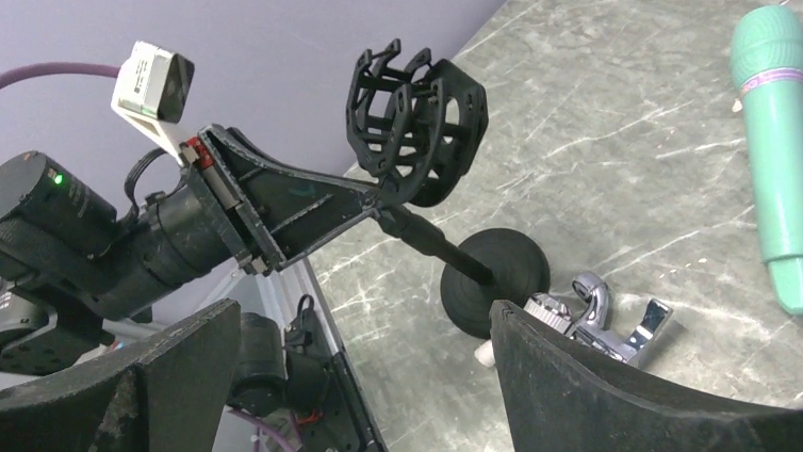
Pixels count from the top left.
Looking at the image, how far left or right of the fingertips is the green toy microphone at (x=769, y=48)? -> To line the gripper up with the green toy microphone at (x=769, y=48), it needs to move 288 millimeters to the right.
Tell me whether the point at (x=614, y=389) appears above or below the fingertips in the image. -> In the image, the point at (x=614, y=389) is below the fingertips.
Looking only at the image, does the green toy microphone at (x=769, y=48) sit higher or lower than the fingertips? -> In the image, the green toy microphone at (x=769, y=48) appears higher than the fingertips.
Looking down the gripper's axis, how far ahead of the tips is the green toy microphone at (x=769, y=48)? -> Projected onto the approach axis, the distance from the fingertips to the green toy microphone at (x=769, y=48) comes to 248 millimeters.
